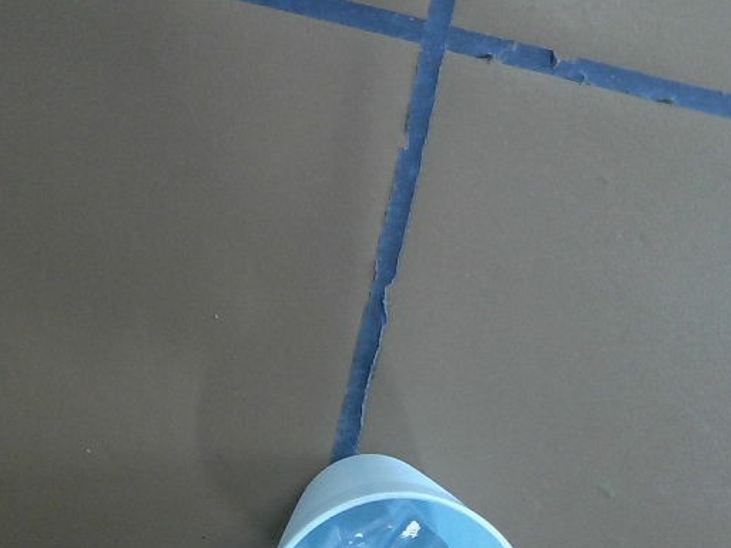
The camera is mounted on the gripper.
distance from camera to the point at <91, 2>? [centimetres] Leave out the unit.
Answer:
25.3
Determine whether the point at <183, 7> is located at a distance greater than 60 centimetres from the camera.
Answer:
No.
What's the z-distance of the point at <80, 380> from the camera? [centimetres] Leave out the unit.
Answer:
25.0
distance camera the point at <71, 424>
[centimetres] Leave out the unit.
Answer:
25.0
